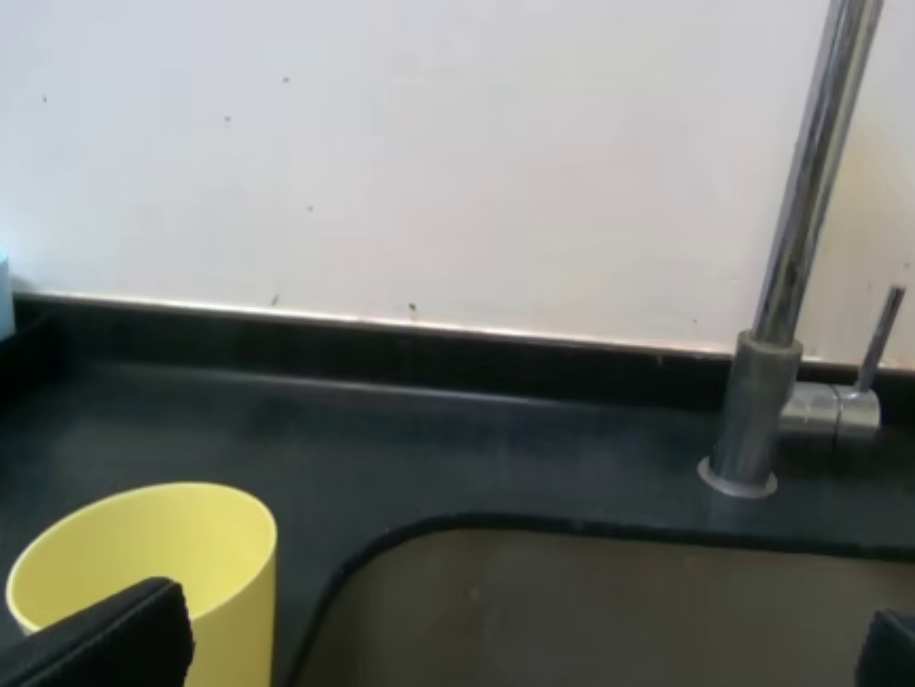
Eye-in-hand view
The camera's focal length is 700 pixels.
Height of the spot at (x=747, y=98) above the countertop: 0.21 m
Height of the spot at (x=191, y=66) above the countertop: 0.20 m
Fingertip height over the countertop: 0.17 m
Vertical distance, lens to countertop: 0.24 m
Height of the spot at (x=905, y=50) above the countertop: 0.24 m
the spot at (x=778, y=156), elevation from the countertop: 0.18 m
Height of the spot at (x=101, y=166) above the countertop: 0.14 m
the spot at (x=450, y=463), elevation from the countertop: 0.00 m
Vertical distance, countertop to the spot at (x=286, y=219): 0.11 m
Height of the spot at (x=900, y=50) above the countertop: 0.24 m
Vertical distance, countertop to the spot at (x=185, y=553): 0.06 m
